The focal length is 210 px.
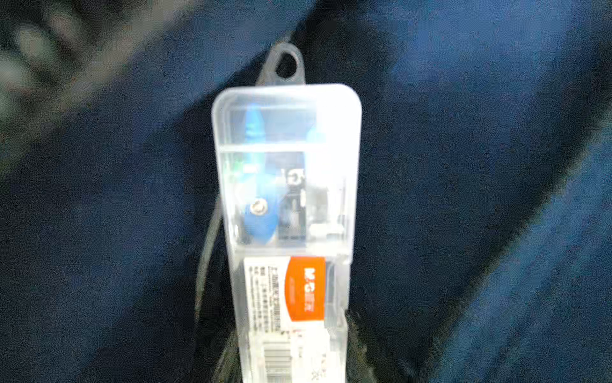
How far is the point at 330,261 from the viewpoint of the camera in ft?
0.272

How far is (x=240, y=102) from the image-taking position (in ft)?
0.245

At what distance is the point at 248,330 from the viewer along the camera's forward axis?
3.18 inches

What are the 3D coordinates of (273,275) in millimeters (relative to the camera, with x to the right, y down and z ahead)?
(-8, 30, 83)

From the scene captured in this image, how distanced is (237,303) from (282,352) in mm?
27

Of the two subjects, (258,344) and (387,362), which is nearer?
(387,362)

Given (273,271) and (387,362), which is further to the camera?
(273,271)

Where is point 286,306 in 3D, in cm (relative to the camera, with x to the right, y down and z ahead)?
(-0.3, 4.2, 8.5)

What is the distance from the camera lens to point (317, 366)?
0.089 meters

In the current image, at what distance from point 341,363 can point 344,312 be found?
0.073 ft

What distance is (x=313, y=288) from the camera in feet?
0.274

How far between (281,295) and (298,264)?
0.044ft

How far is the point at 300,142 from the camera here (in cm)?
7.9

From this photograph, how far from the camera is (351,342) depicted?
7.9 centimetres

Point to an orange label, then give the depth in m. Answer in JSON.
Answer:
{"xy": [306, 289], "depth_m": 0.083}

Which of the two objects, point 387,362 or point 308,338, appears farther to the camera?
point 308,338

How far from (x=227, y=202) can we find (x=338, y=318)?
0.062 metres

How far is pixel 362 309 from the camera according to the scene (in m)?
0.112
